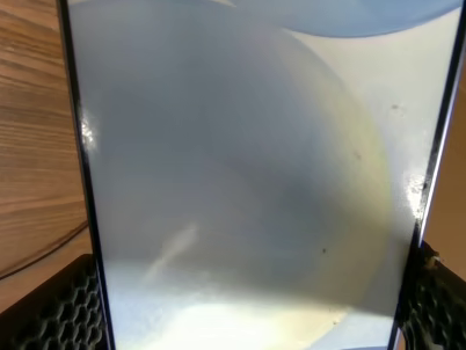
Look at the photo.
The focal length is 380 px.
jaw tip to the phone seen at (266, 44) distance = 5.8 centimeters
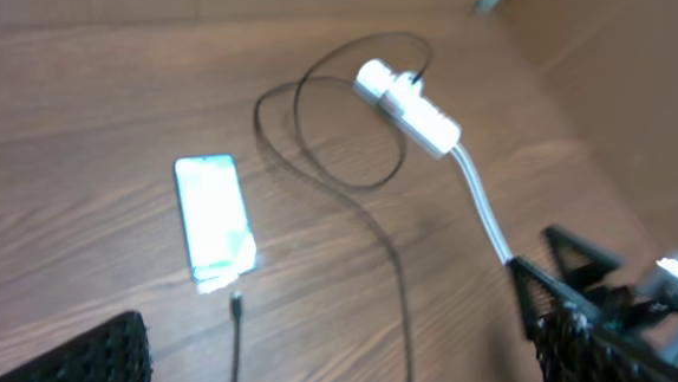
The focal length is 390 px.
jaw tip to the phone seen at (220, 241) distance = 39.6 centimeters
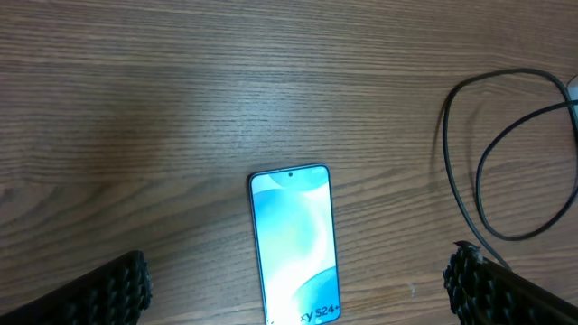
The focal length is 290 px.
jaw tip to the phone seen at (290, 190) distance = 16.8 centimeters
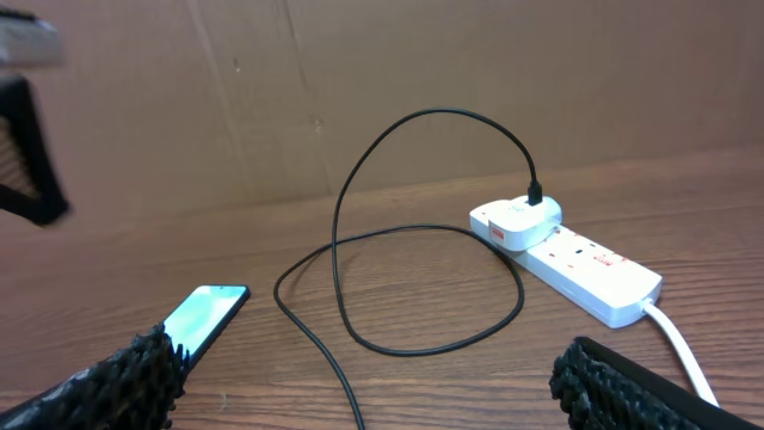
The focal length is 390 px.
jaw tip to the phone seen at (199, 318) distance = 37.2 centimeters
